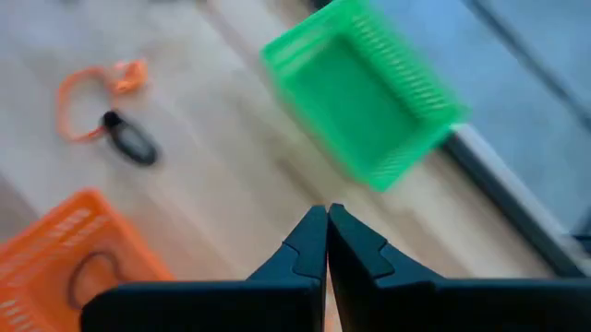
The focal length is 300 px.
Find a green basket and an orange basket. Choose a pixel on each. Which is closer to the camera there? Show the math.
Green basket: pixel (364, 92), depth ≈ 30.6 cm
Orange basket: pixel (64, 258), depth ≈ 23.2 cm
Depths: 23.2 < 30.6
Closer: orange basket
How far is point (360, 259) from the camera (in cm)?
6.6
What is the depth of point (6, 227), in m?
0.236
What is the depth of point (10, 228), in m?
0.236
